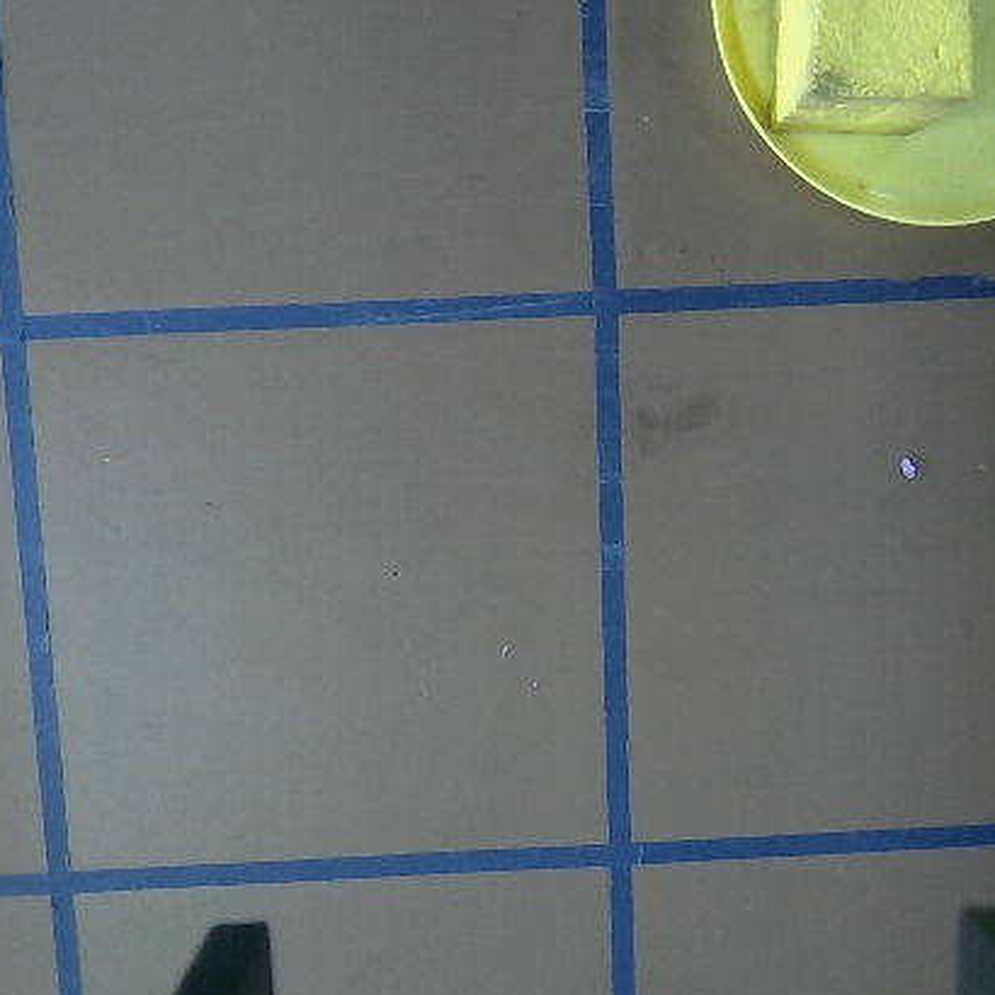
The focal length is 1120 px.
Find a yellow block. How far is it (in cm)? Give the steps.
Position in the image: (867, 25)
Endpoints: (775, 37), (971, 37)
Size in pixels = 971 - 775 = 196 px
True size ≈ 7.1 cm
Depth = focal length × true size / size in pixels = 1120 × 7.1 / 196 = 40.6 cm
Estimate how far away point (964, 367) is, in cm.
47.1
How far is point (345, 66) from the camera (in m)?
0.450
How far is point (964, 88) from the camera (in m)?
0.394
